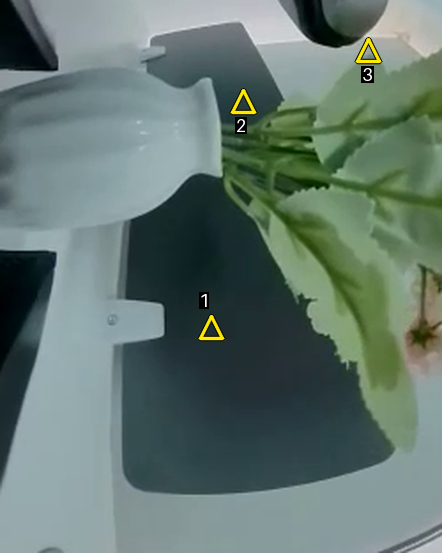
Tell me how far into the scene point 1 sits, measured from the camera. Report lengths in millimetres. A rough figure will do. 263
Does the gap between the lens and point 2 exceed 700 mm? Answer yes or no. No
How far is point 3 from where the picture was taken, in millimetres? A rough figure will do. 623
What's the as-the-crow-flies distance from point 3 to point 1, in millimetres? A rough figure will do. 978
